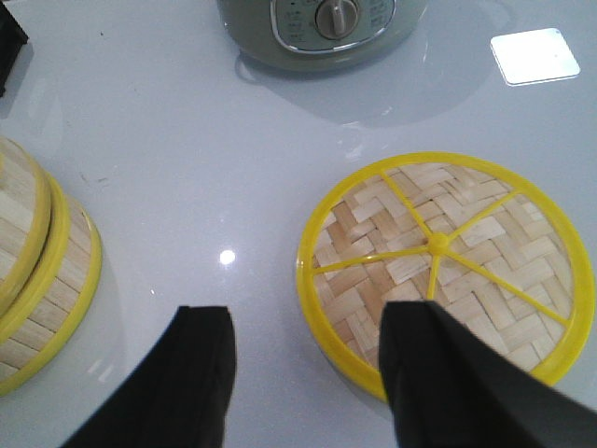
Input: Can you tell me which is farther away, the spot at [485, 269] or the spot at [446, 172]?
Output: spot at [446, 172]
Input: The spot at [489, 74]: more than 30 cm from the lens or not?
Output: yep
Input: How far from the camera would you say the spot at [127, 278] is? (in centimeters)
Output: 41.8
Input: So is the spot at [205, 260] further from the camera than 90 cm, would you say?
Output: nope
Input: Distance from camera to the spot at [583, 105]: does it exceed 90 cm?
Output: nope
Input: What's the distance to the spot at [303, 219] from the camera position? (in centimeters)
Output: 42.4
Input: Judging from the image, how far is the spot at [583, 105] from the spot at [446, 172]? (in centimeters)
Output: 17.1
